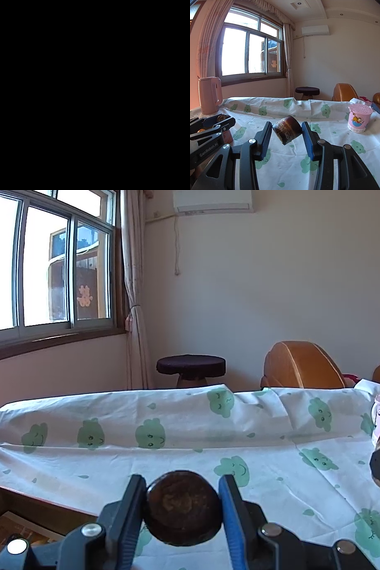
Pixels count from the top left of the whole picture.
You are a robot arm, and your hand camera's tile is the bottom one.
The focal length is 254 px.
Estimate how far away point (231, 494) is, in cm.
10.1
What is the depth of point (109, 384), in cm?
209.6
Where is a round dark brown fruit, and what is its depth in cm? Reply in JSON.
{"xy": [183, 514], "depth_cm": 10.2}
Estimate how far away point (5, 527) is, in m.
0.194
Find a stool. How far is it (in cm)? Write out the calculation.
Location: (191, 369)
Opposite edges: (157, 371), (225, 371)
Size in pixels = 225 - 157 = 68 px
Real size: about 57.0 cm
Depth = focal length * real size / size in pixels = 254 * 57.0 / 68 = 212.9 cm
